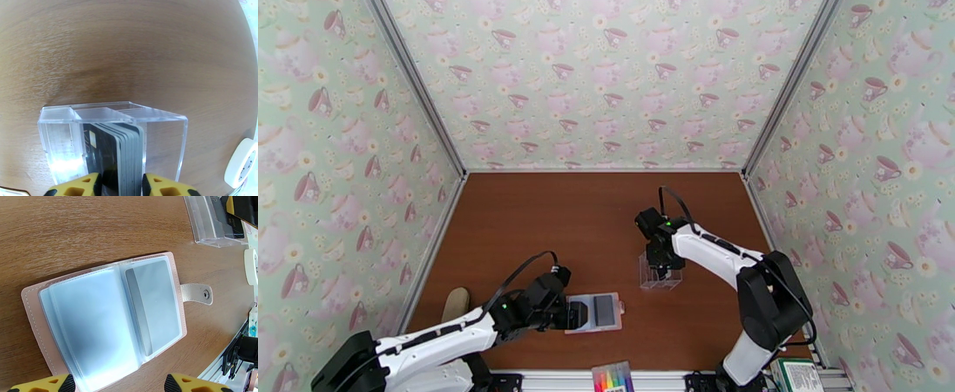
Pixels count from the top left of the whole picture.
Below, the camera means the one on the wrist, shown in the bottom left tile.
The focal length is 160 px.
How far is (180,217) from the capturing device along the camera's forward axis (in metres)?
0.195

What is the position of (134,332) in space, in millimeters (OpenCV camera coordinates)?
(5, 33, 139)

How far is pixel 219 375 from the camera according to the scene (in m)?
0.283

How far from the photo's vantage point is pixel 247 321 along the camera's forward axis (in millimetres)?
400

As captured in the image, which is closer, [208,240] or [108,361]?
[108,361]

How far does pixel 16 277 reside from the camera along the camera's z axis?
9.5cm

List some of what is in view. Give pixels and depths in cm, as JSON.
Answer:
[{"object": "pink folding card holder", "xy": [106, 317], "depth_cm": 12.3}, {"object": "brown worktop", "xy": [52, 217], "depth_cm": 10.8}]

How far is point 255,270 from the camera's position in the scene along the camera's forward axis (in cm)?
35.5

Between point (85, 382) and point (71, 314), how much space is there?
58 mm

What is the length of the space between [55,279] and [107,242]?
0.055 meters

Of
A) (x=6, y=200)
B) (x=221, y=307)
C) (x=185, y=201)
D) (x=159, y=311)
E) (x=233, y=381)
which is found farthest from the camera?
(x=233, y=381)

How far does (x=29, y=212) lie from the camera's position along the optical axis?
97 millimetres

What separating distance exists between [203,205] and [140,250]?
0.167 metres

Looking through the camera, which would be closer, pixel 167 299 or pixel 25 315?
pixel 25 315

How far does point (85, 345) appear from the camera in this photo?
114 mm

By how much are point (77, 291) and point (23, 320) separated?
4.7cm

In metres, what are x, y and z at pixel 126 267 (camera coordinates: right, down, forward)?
(-0.002, -0.023, 0.136)

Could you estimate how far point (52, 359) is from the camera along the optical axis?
10.5 centimetres
